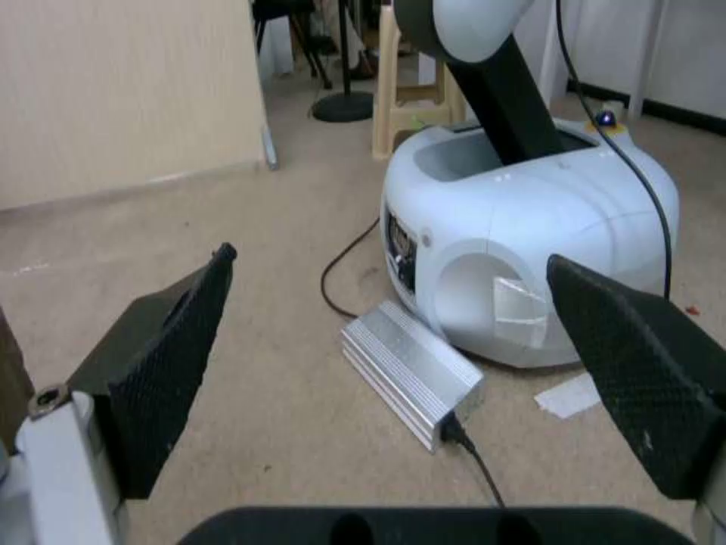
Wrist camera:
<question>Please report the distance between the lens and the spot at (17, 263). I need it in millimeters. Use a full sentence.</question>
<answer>In this image, the depth of the spot at (17, 263) is roughly 1058 millimeters.</answer>
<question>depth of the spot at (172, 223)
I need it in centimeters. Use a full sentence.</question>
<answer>The spot at (172, 223) is at a depth of 117.2 centimeters.</answer>
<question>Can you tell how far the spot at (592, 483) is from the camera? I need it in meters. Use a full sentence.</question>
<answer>The spot at (592, 483) appears at a camera distance of 0.486 meters.</answer>
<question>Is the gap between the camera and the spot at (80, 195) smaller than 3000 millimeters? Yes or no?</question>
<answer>yes</answer>
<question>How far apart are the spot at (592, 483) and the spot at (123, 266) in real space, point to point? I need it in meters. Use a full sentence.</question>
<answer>In the real scene, the spot at (592, 483) and the spot at (123, 266) are separated by 1.121 meters, point to point.</answer>
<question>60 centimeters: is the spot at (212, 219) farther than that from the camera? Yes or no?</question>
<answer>yes</answer>
